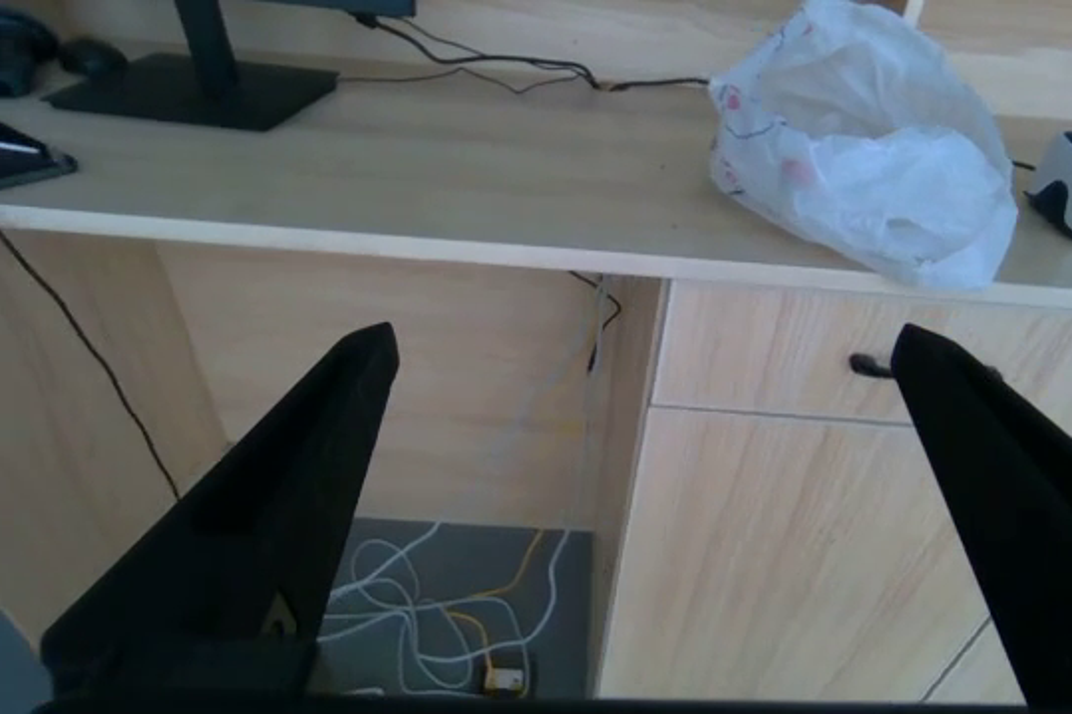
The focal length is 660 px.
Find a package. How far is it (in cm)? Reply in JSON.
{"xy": [856, 146], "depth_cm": 44.3}
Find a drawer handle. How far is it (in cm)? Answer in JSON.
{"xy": [866, 366], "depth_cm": 55.3}
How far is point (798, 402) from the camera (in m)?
0.59
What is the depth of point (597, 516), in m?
1.31
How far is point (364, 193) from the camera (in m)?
0.54
